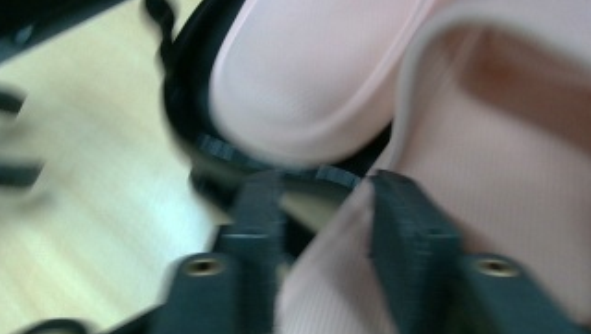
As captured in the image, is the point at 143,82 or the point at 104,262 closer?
the point at 104,262

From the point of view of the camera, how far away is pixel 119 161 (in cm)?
32.0

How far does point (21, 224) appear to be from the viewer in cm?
28.6

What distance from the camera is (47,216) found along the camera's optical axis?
29.0 centimetres

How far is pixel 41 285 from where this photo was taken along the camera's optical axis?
0.260m

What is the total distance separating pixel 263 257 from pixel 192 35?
180 millimetres

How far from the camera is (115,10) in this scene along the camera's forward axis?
44.4 centimetres

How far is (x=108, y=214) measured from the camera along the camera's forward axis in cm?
29.1

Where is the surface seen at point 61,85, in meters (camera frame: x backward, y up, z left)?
(-0.373, 0.076, 0.218)

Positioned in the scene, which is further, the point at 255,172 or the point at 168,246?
the point at 168,246

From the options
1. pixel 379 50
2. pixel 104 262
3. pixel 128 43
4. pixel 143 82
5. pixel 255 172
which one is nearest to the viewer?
pixel 379 50

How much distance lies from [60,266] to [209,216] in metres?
0.104

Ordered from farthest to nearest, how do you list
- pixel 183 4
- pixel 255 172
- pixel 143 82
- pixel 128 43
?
pixel 183 4 → pixel 128 43 → pixel 143 82 → pixel 255 172

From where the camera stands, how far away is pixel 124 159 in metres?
0.322

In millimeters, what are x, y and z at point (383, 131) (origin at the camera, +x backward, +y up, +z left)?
(-171, 15, -37)

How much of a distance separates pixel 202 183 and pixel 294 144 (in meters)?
0.146

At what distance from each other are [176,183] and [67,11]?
1.269 m

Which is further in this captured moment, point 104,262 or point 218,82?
point 104,262

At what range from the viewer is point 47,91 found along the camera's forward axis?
36.9 centimetres

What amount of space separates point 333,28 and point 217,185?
0.518 ft

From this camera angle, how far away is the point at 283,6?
18.0cm

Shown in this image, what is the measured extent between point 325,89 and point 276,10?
49 millimetres

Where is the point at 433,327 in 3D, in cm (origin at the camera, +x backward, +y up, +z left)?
(-7.7, -3.1, -2.7)
